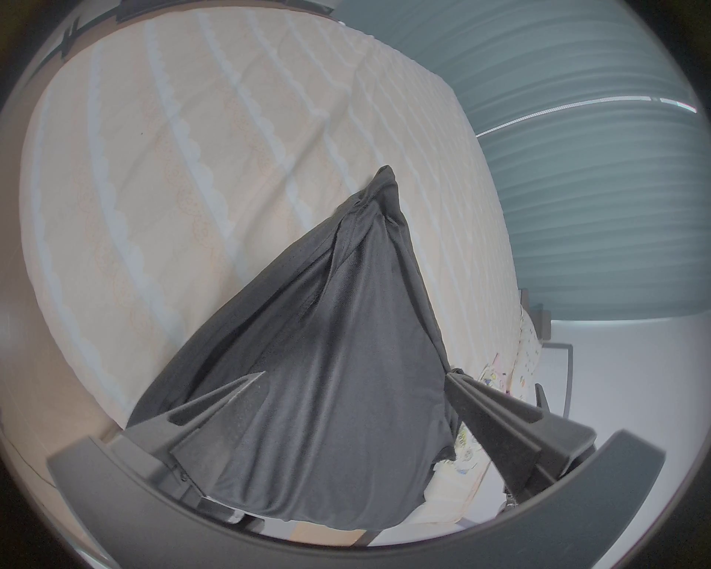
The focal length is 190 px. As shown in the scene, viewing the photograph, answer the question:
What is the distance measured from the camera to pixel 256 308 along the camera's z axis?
13.9cm

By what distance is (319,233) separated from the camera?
0.583ft

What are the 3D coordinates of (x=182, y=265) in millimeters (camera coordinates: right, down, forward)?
(-125, -13, 110)

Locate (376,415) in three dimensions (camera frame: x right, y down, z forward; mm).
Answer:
(29, 169, 218)

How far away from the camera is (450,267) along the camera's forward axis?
357 mm

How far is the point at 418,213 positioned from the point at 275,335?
0.274 m

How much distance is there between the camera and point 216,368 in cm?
11.8

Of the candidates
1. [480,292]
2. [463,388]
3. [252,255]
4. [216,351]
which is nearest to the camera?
[463,388]

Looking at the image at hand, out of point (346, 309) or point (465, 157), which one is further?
point (465, 157)

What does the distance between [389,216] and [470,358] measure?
42.8 centimetres

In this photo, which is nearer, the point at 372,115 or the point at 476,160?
the point at 372,115

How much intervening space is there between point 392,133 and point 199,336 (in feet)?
1.237

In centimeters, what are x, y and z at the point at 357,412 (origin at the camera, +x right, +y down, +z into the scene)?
(0.4, 15.0, 19.8)

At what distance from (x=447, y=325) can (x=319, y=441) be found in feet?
0.953

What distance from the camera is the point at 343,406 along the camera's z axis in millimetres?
187

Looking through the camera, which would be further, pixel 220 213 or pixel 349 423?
pixel 349 423

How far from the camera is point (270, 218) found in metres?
0.153

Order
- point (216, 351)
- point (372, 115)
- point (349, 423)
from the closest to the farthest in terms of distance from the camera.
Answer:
point (216, 351)
point (349, 423)
point (372, 115)

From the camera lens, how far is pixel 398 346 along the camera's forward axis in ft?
0.792

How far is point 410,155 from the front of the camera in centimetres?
29.7

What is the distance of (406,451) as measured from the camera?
0.845 feet

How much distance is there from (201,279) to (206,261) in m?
0.014

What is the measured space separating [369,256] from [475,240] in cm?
42.9
